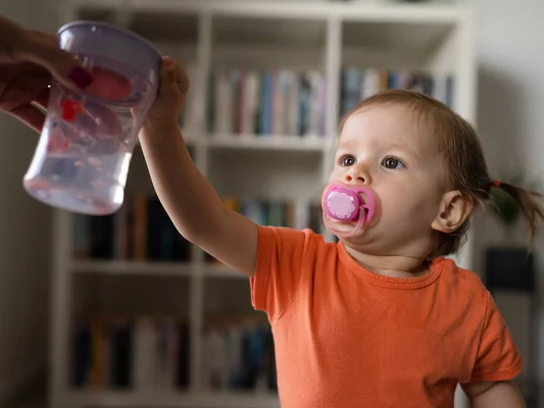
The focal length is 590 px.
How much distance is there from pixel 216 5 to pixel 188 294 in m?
1.27

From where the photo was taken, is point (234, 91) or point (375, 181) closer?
point (375, 181)

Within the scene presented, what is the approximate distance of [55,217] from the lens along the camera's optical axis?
86.5 inches

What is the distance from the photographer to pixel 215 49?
8.65ft

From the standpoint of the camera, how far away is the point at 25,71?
0.76m

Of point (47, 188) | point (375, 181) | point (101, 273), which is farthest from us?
point (101, 273)

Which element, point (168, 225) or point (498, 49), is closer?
point (168, 225)

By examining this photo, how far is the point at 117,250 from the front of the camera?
223cm

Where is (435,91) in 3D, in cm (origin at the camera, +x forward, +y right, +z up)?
(220, 61, 42)

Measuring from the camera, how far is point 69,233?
7.11 ft

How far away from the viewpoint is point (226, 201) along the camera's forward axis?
89.2 inches

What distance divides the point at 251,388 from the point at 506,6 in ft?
6.66

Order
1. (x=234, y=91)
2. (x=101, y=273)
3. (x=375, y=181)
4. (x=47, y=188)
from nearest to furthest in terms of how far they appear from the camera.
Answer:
(x=47, y=188) → (x=375, y=181) → (x=234, y=91) → (x=101, y=273)

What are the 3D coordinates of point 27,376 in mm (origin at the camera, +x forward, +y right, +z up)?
(2439, -1012, -715)

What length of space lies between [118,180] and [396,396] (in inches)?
16.9

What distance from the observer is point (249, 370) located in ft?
7.34

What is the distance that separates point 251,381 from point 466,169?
5.31ft

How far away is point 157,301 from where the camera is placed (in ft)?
8.76

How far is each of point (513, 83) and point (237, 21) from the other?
51.7 inches

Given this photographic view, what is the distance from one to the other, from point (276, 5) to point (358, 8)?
0.99 ft

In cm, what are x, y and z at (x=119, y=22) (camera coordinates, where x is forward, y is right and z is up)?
(225, -58, 69)

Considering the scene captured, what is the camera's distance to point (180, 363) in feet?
7.33
